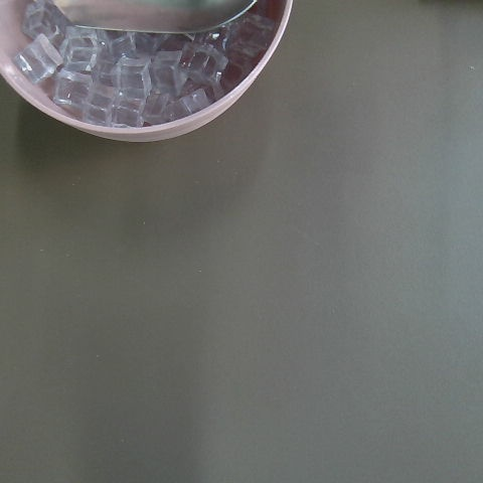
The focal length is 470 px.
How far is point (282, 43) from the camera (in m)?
0.375
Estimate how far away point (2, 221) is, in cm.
37.0
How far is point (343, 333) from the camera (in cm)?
34.5
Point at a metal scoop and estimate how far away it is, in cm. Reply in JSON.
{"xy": [136, 15], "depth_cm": 29.5}
